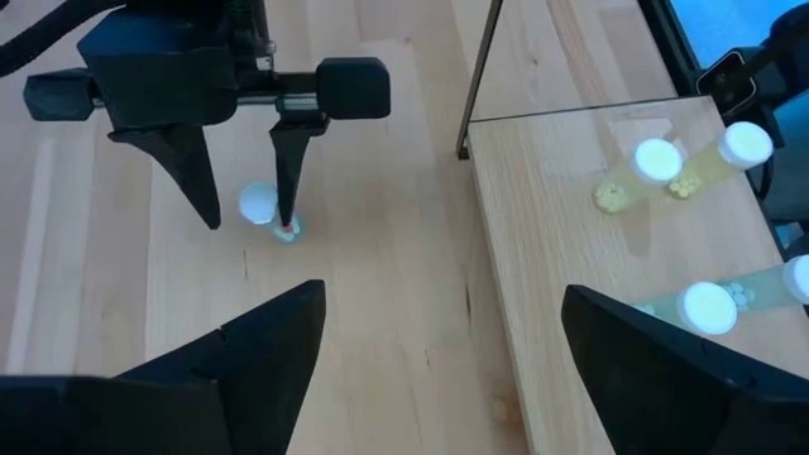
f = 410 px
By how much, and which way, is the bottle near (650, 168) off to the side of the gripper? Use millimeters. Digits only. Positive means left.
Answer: -126
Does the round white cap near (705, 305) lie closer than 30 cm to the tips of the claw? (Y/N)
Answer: Y
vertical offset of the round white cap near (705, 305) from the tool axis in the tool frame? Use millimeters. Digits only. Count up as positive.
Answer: -50
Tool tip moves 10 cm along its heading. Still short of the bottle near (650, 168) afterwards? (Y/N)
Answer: Y
